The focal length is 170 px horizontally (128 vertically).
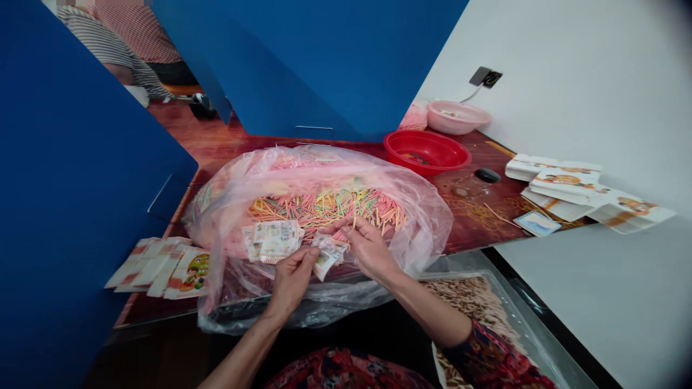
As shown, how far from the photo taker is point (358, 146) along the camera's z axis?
2.439 feet

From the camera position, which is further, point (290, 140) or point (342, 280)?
point (290, 140)

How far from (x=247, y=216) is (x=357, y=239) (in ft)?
0.886

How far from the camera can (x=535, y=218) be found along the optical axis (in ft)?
1.751

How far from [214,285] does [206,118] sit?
90.7 cm

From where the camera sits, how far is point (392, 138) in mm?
632

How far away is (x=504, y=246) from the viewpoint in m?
1.043

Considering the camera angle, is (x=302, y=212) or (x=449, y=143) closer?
(x=302, y=212)

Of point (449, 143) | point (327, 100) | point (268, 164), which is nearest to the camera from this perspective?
point (268, 164)

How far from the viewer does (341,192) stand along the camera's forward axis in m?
0.473

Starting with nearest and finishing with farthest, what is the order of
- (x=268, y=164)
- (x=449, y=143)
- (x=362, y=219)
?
1. (x=362, y=219)
2. (x=268, y=164)
3. (x=449, y=143)

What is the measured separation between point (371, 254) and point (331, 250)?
8.7 centimetres

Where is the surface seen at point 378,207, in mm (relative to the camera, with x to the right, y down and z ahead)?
(107, 51, 477)

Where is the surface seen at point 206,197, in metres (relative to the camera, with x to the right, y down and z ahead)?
(-0.303, 0.011, 0.379)

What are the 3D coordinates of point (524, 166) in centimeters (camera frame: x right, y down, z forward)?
(70.9, -14.1, 64.7)

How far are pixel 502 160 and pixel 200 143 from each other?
1322 millimetres

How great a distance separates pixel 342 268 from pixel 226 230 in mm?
260

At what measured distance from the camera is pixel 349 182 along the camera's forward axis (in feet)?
1.601

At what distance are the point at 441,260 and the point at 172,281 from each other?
1.258m

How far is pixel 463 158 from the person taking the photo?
613mm

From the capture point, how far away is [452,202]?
0.556m

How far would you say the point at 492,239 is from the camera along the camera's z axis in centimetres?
47.9

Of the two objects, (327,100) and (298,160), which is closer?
(298,160)
